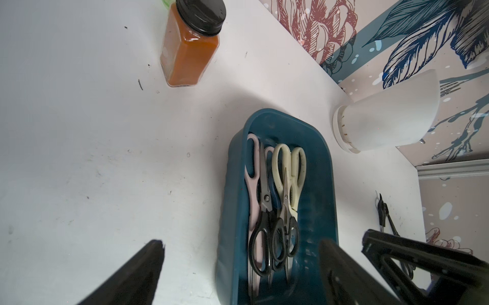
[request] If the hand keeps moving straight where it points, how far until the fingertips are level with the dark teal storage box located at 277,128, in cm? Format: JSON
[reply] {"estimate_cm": 18.4}
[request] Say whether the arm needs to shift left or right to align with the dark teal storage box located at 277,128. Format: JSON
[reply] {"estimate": "right"}
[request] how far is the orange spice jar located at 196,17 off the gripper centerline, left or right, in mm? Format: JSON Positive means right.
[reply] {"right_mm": -38}
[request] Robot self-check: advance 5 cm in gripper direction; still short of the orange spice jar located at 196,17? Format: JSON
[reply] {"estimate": true}
